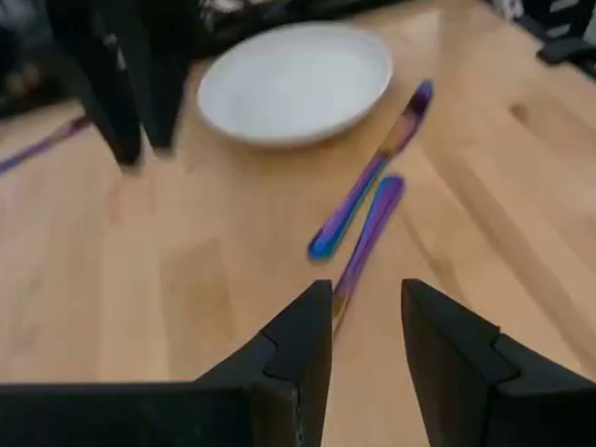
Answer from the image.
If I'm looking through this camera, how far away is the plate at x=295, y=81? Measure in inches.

17 in

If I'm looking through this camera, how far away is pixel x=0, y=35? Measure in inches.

9 in

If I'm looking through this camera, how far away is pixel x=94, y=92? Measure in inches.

9 in

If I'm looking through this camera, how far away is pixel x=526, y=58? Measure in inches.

16 in

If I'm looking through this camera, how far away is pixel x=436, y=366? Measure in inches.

3 in

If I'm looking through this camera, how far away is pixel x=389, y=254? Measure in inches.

12 in

